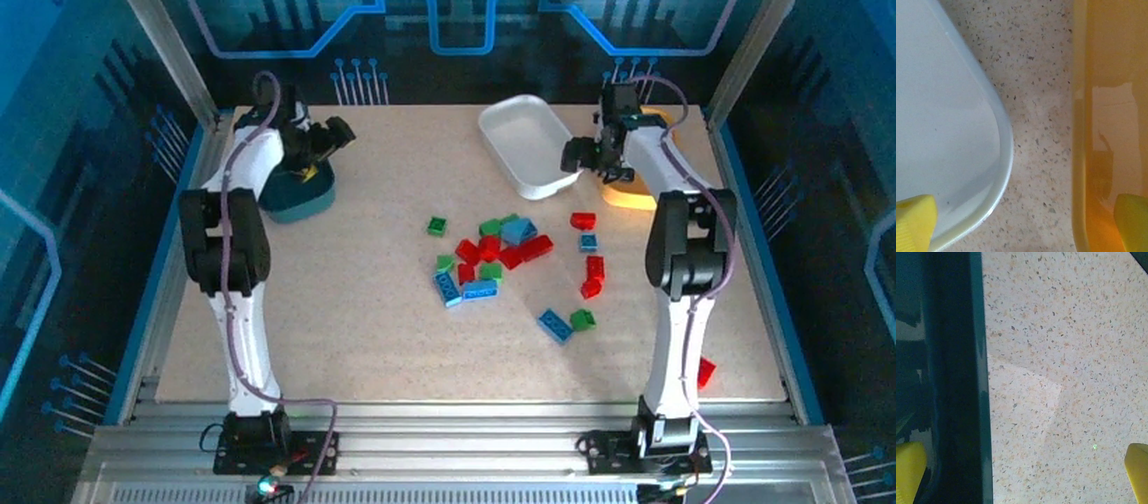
- How far across, left or right, is the orange-yellow tray at (1136, 78) from the jaws? Roughly is fine.
- right 8 cm
- need the TCP aimed at the orange-yellow tray at (1136, 78), camera frame up or down?
- up
